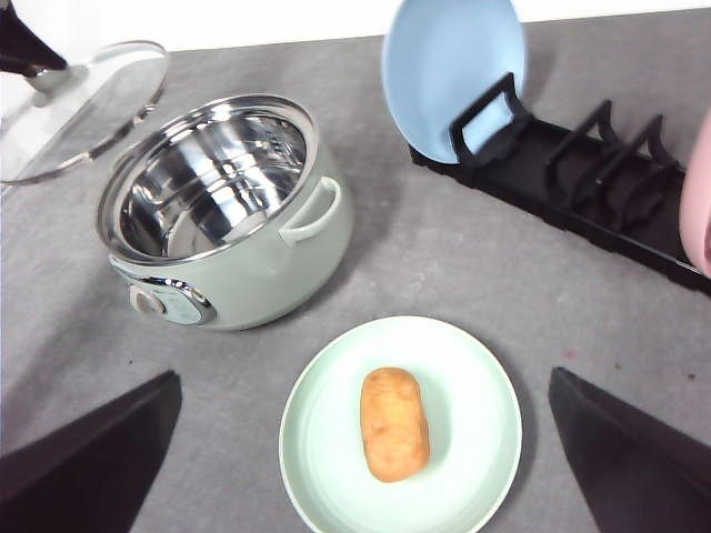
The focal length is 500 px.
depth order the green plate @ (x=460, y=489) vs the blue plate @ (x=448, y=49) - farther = blue plate
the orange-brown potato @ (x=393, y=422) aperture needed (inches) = 2.0
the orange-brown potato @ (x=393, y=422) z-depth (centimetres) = 38.3
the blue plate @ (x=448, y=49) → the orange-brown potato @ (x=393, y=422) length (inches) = 16.0
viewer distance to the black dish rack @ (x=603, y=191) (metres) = 0.454
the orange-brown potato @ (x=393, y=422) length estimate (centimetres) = 8.7
